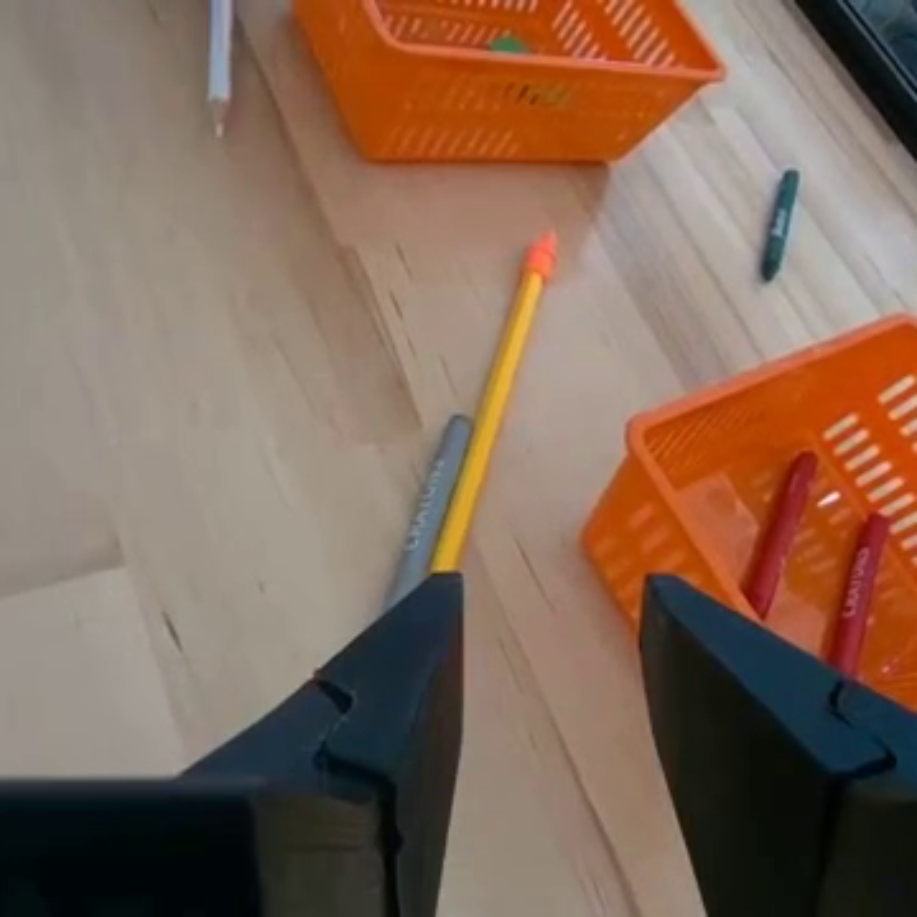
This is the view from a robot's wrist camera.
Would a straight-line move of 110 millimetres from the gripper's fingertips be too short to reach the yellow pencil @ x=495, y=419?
yes
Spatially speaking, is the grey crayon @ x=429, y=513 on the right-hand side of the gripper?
no
